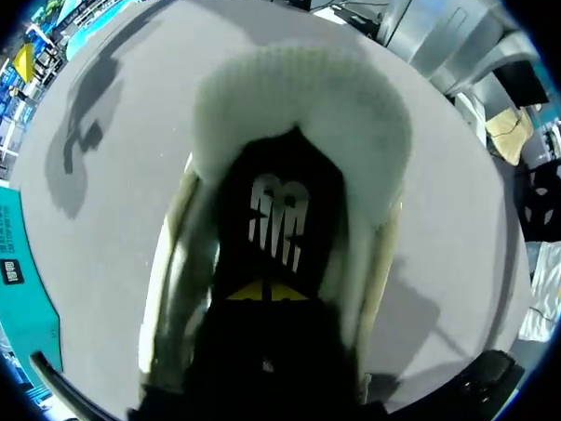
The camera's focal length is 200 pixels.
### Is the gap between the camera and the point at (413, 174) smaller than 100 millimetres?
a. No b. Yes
a.

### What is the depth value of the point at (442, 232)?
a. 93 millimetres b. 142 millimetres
b.

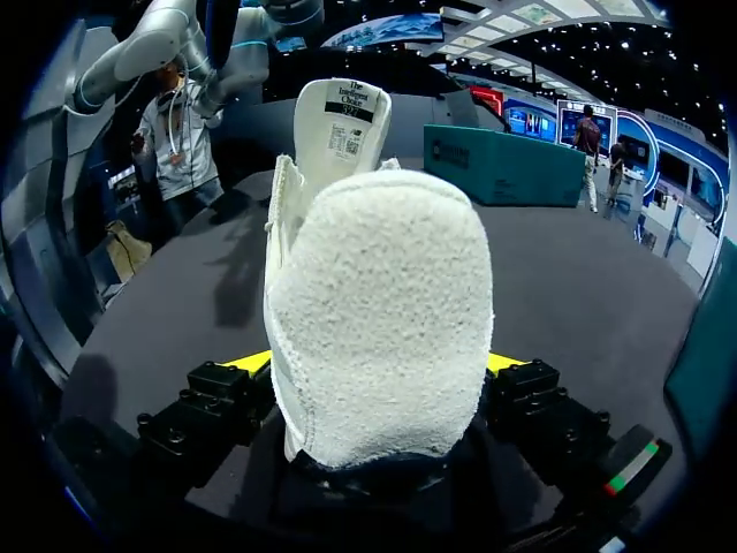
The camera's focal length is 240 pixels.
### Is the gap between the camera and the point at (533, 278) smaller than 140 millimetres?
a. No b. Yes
a.

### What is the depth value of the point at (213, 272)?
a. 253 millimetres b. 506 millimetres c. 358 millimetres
a.

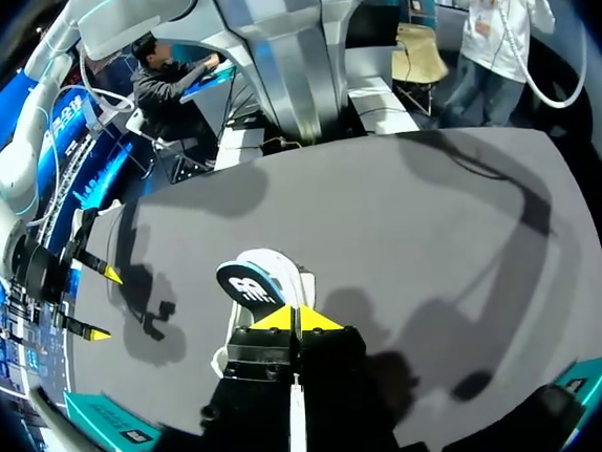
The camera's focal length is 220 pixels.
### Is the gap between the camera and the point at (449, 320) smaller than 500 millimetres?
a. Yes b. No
a.

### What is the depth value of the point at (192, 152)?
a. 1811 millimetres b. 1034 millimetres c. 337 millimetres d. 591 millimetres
a.

